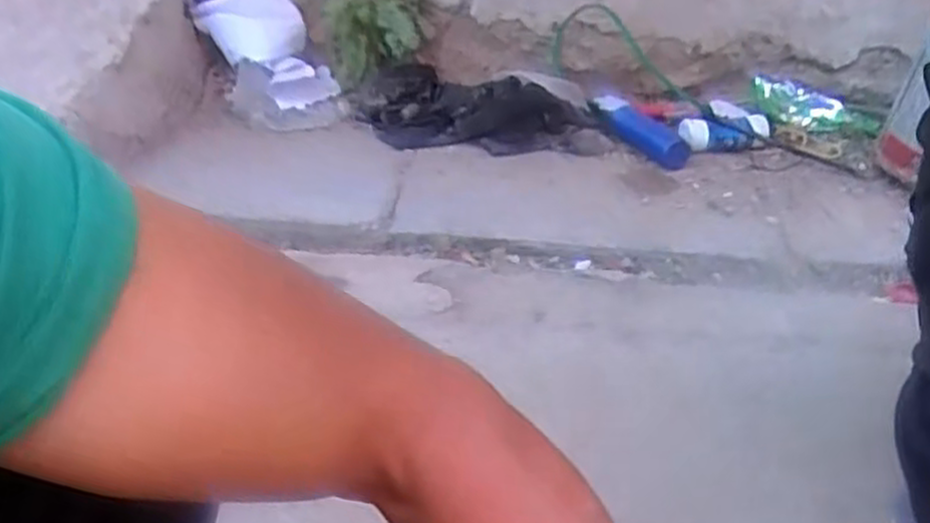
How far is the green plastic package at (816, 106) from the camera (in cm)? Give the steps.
Opposite edges: (751, 94), (881, 126)
True span ~ 27.0 cm
Span in the image = sqrt((881 - 751)**2 + (126 - 94)**2) = 134 px
Focal length ~ 800 px
Distance from the camera = focal length * true span / span in the image = 800 * 27.0 / 134 = 161.2 cm
